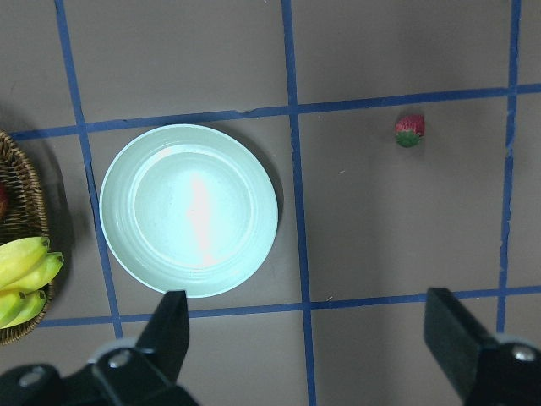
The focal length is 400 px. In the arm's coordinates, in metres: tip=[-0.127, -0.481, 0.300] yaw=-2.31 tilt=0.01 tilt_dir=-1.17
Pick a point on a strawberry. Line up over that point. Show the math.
Strawberry: pixel (410, 126)
Going straight down, the gripper lands at: (292, 183)
Gap right in the picture ≈ 0.123 m
Gap up in the picture ≈ 0.064 m
Picture right, in the arm's axes = (cos(yaw), sin(yaw)) = (cos(-2.31), sin(-2.31)) = (-0.674, -0.739)
Picture up, in the arm's axes = (-sin(yaw), cos(yaw)) = (0.739, -0.674)
Move = gap right * picture right + gap up * picture up = 0.123 * (-0.674, -0.739) + 0.064 * (0.739, -0.674) = (-0.036, -0.134) m
Goal = tip + move = (-0.127, -0.481) + (-0.036, -0.134) = (-0.163, -0.615) m
Length of the move = sqrt((-0.036)^2 + (-0.134)^2) = 0.139 m
Already lined up (within 0.02 m)? 0.139 >= 0.02, so no
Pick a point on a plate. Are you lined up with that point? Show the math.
Plate: pixel (188, 207)
Going straight down, the gripper lands at: (292, 183)
Gap right in the picture ≈ -0.119 m
Gap up in the picture ≈ -0.025 m
Picture right, in the arm's axes = (cos(yaw), sin(yaw)) = (cos(-2.31), sin(-2.31)) = (-0.674, -0.739)
Picture up, in the arm's axes = (-sin(yaw), cos(yaw)) = (0.739, -0.674)
Move = gap right * picture right + gap up * picture up = -0.119 * (-0.674, -0.739) + (-0.025) * (0.739, -0.674) = (0.062, 0.105) m
Goal = tip + move = (-0.127, -0.481) + (0.062, 0.105) = (-0.065, -0.376) m
Length of the move = sqrt(0.062^2 + 0.105^2) = 0.122 m
Lined up (within 0.02 m)? 0.122 >= 0.02, so no
